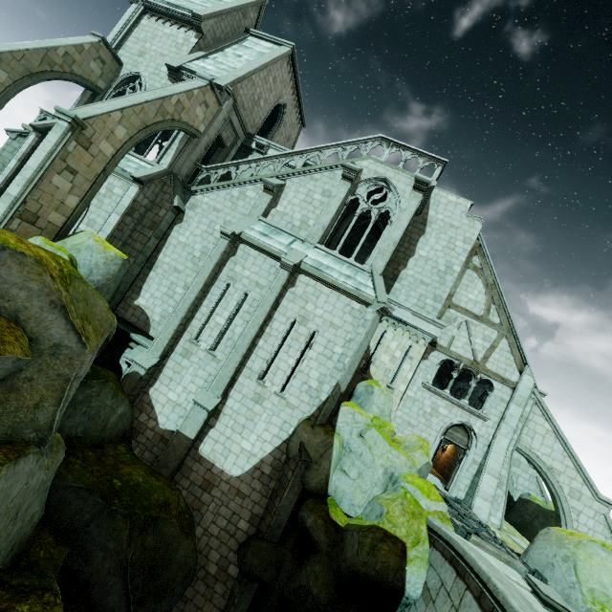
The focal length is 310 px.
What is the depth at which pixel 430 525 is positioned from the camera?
8352mm

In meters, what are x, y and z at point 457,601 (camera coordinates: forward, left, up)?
(6.24, -3.09, -6.04)

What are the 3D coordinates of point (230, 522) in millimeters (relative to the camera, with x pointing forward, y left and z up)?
(11180, 2743, -7913)

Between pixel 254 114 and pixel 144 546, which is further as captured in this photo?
pixel 254 114

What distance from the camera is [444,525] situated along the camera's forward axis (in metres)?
8.69

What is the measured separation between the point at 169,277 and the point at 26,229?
18.0ft

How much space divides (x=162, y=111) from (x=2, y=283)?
444 inches

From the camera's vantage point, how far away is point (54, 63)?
48.3ft

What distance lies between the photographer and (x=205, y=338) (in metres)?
13.2

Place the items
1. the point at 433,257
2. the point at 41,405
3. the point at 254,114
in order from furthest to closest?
the point at 254,114
the point at 433,257
the point at 41,405

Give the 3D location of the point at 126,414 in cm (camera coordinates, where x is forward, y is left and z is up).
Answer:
(1118, 655, -397)

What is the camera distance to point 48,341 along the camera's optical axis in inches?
231

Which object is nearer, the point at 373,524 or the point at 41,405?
the point at 41,405

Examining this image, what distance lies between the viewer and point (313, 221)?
14.8 m

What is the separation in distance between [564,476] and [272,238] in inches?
686

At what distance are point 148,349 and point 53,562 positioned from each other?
7213mm

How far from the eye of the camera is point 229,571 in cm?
1074

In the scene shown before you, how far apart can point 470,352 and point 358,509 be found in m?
10.1

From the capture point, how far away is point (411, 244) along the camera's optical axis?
1672cm

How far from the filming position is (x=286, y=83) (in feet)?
67.3

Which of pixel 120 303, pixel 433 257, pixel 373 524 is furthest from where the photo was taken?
pixel 433 257

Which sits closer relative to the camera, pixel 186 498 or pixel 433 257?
pixel 186 498

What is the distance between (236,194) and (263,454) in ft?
40.0
